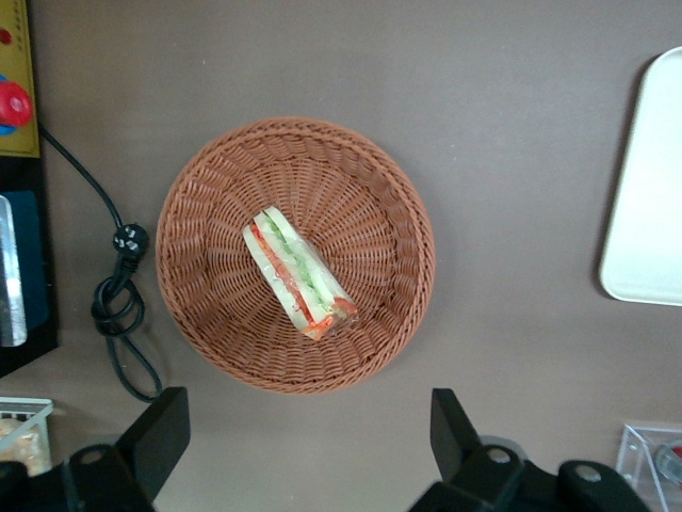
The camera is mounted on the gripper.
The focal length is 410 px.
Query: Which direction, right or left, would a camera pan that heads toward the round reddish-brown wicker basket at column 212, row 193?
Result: Left.
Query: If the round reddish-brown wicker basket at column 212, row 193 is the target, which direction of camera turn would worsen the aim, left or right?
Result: Right.
